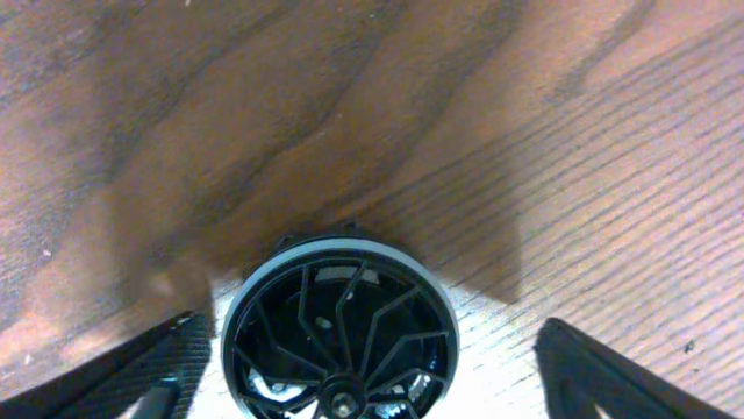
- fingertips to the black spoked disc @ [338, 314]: 2 cm
